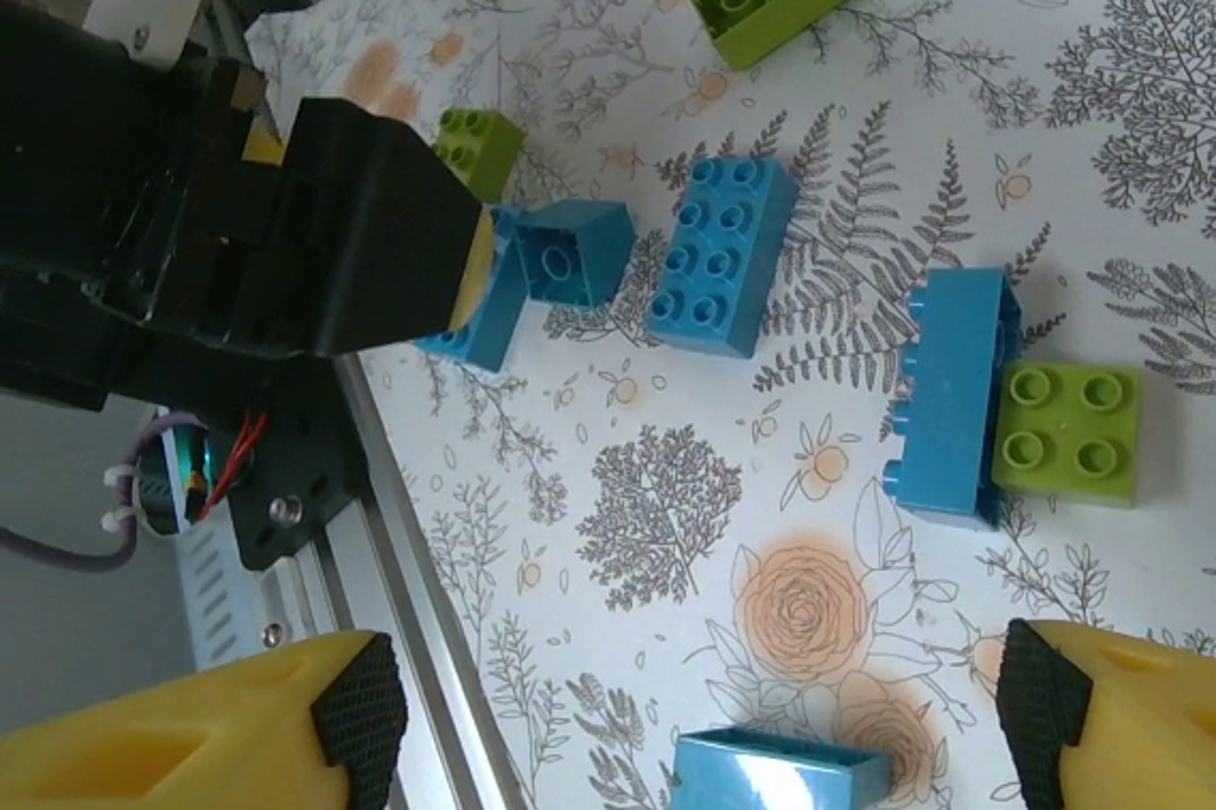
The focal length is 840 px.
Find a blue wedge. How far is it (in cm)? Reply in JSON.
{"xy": [770, 802], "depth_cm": 19.8}
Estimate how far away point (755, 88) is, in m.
0.31
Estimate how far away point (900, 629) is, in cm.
22.6
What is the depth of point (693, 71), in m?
0.33
